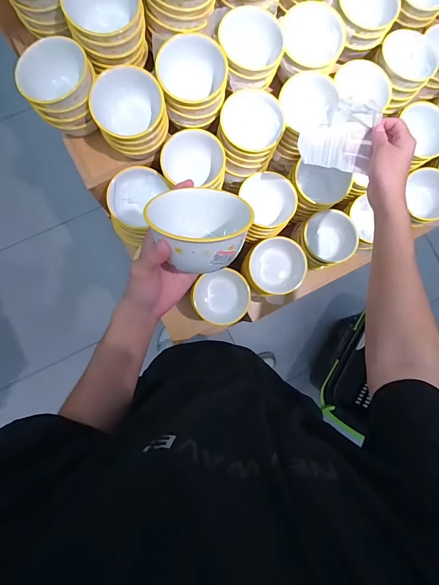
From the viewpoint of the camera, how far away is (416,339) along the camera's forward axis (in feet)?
1.39

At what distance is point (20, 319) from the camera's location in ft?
5.30

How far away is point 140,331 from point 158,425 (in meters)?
0.11

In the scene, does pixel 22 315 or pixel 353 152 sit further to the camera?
pixel 22 315

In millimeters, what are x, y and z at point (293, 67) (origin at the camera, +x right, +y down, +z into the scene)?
(138, -421, 607)

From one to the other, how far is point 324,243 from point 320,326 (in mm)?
1001

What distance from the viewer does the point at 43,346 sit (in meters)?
1.63

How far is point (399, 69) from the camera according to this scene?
699 millimetres

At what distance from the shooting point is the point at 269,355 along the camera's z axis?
64.80 inches

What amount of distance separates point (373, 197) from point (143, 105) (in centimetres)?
42.3

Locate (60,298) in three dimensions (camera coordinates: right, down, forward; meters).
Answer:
(-0.790, 0.028, 1.641)

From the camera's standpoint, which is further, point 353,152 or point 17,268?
point 17,268

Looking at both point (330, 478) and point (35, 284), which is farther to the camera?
point (35, 284)

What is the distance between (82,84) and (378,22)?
58.2cm

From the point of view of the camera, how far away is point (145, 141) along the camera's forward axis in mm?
567

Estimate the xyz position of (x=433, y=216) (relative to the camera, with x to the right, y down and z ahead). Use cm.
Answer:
(48.5, -17.3, 73.3)

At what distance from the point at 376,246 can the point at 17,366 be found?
1.70m

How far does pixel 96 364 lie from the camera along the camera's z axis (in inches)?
16.69

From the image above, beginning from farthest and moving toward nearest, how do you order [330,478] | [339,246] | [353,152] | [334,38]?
[339,246] → [334,38] → [353,152] → [330,478]

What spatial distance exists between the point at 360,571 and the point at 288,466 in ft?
0.34

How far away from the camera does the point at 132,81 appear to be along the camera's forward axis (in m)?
0.54

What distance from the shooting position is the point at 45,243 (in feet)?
5.19

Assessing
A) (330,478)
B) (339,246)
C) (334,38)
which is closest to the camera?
(330,478)
